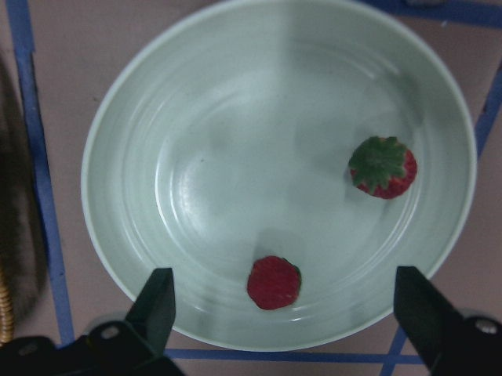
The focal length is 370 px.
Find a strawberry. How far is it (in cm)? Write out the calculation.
Position in the image: (382, 164)
Opposite edges: (358, 147), (407, 188)
Size in pixels = √((407 − 358)² + (188 − 147)²) = 64 px
True size ≈ 3.1 cm
Depth = focal length × true size ÷ size in pixels = 370 × 3.1 ÷ 64 = 17.9 cm
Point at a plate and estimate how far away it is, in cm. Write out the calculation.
Position in the image: (225, 135)
Opposite edges: (81, 175), (474, 175)
Size in pixels = 474 − 81 = 393 px
True size ≈ 19.3 cm
Depth = focal length × true size ÷ size in pixels = 370 × 19.3 ÷ 393 = 18.2 cm
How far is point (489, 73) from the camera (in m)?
0.188
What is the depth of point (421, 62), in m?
0.163
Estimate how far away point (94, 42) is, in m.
0.171
